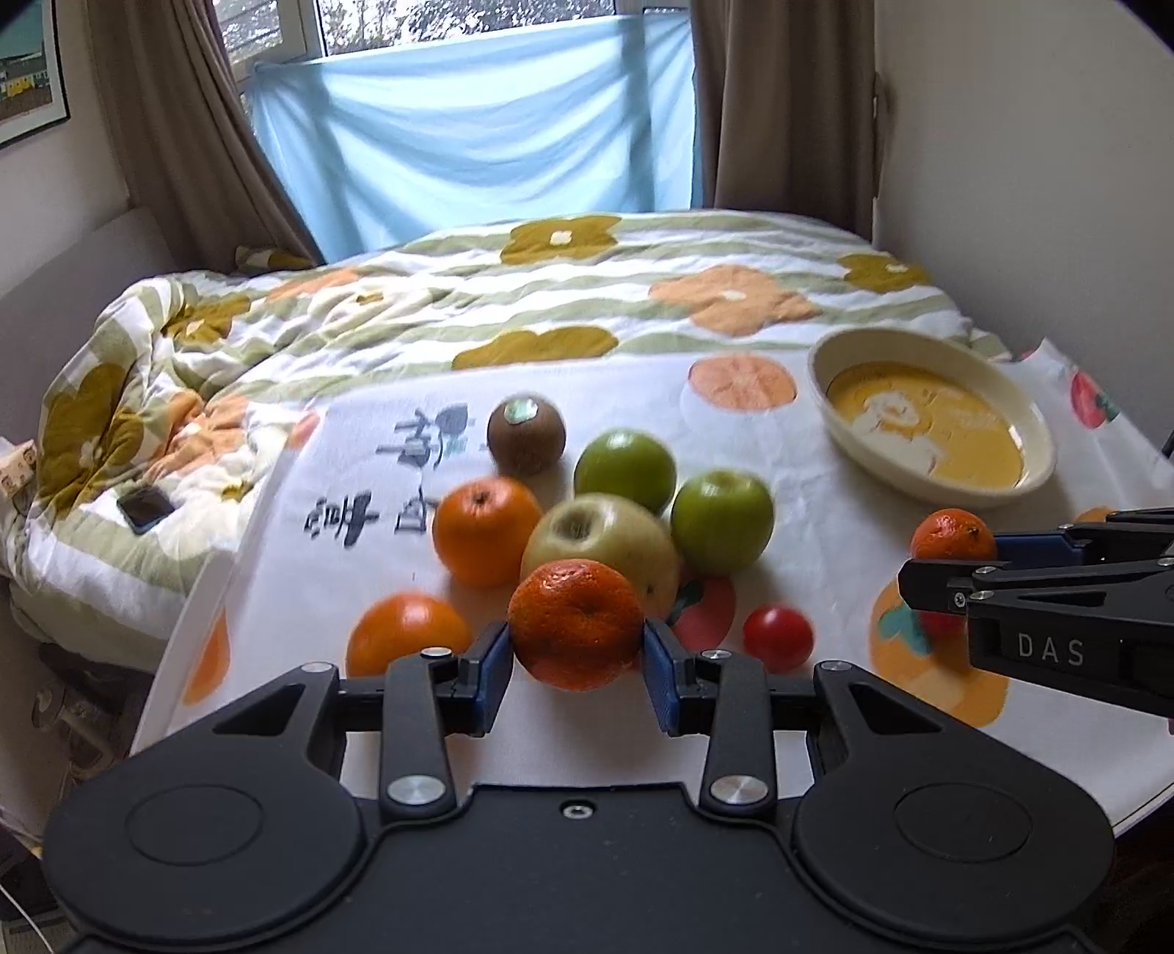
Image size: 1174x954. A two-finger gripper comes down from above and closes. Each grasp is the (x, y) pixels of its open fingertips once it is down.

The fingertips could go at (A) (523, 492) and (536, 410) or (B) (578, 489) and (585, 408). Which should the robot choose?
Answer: A

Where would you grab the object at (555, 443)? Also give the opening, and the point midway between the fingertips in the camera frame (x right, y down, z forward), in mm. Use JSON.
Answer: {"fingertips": [[475, 459], [581, 438]], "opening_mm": 69, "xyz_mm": [-31, -38, 344]}

